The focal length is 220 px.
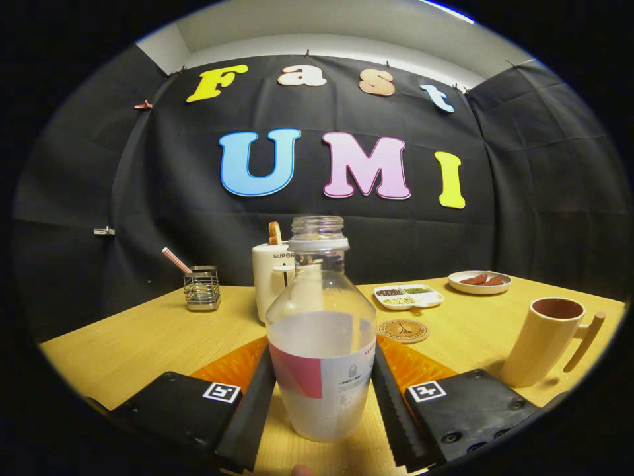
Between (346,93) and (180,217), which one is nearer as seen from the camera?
(180,217)

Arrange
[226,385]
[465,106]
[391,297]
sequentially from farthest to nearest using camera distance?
[465,106] → [391,297] → [226,385]

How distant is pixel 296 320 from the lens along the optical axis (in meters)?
0.096

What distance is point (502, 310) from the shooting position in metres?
0.308

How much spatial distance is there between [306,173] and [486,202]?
3.002 ft

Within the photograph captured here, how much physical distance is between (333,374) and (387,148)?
878 millimetres

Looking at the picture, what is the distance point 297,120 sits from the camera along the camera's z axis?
28.28 inches

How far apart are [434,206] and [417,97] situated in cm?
70.4

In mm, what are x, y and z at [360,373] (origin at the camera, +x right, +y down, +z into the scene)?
(22, 83, 93)

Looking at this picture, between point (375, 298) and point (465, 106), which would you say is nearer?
point (375, 298)

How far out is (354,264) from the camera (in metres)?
0.738

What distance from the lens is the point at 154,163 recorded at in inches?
24.87

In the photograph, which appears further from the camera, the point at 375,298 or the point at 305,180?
the point at 305,180

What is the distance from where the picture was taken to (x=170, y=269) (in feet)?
2.122

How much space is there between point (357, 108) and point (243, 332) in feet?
3.196

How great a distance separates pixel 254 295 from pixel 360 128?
0.787m

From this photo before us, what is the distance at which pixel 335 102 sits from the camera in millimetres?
742

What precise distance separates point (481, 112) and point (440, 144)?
2.044 feet

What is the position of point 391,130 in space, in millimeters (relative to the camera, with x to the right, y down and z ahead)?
(305, -526, 773)

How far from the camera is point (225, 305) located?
0.467 meters

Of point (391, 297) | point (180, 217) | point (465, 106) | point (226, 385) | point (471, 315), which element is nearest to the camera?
point (226, 385)

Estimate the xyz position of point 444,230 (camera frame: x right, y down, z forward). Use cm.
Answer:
(53.3, -4.2, 80.1)

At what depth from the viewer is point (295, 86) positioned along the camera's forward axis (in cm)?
72.1
